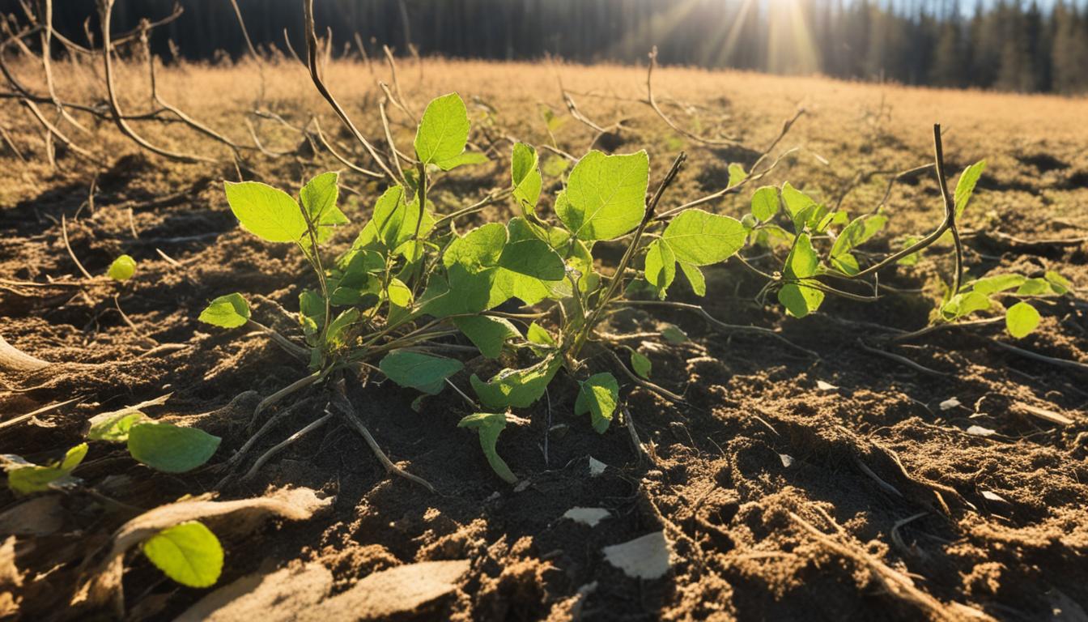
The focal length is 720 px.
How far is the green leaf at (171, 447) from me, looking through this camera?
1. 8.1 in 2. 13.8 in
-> 2
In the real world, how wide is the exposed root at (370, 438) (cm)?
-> 0.5 cm
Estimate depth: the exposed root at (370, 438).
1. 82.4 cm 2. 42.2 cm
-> 2
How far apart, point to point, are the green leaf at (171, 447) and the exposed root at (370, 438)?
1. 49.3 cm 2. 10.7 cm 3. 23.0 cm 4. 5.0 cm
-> 2
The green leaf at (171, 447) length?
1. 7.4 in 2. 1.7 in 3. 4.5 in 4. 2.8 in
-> 2
